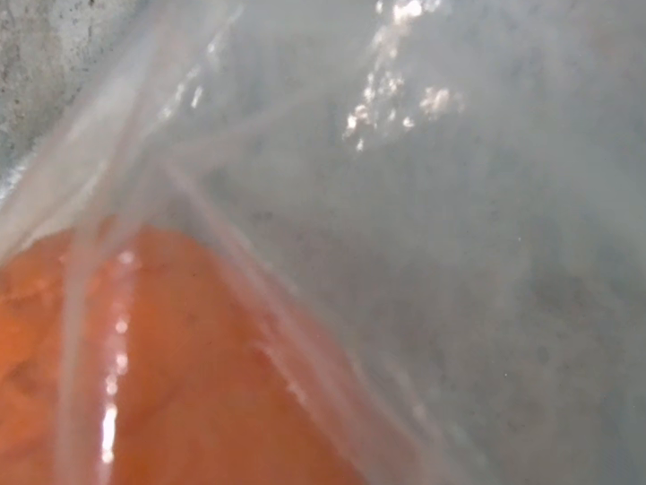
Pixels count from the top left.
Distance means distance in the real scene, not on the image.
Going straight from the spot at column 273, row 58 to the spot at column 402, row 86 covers 1.1 inches.
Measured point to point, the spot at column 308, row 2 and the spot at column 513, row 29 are 1.6 inches apart.
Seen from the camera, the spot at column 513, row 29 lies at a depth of 4.4 inches.
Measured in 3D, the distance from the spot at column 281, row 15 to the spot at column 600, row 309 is 3.2 inches.
